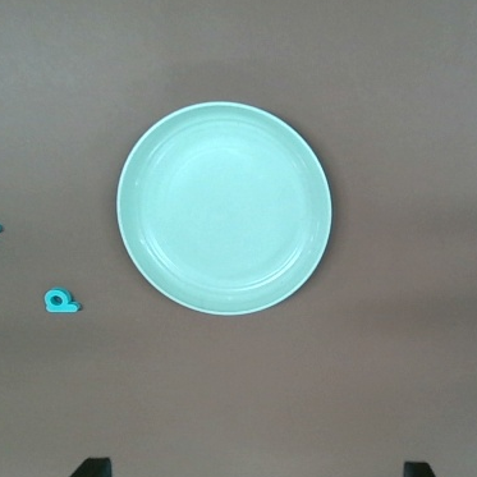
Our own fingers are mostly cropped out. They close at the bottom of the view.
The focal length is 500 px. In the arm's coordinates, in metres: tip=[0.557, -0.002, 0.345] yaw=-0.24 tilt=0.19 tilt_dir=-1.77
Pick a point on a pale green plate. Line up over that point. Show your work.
Pale green plate: pixel (224, 209)
Where the gripper would land: (277, 248)
Gap right in the image ≈ -0.050 m
Gap up in the image ≈ 0.038 m
Image right, in the arm's axes = (cos(yaw), sin(yaw)) = (cos(-0.24), sin(-0.24)) = (0.971, -0.238)
Image up, in the arm's axes = (-sin(yaw), cos(yaw)) = (0.238, 0.971)
Move = gap right × image right + gap up × image up = -0.050 × (0.971, -0.238) + 0.038 × (0.238, 0.971) = (-0.040, 0.049) m
Goal = tip + move = (0.557, -0.002) + (-0.040, 0.049) = (0.517, 0.047) m
Length of the move = √((-0.040)² + 0.049²) = 0.063 m
Lined up already (within 0.02 m)? 0.063 ≥ 0.02, so no
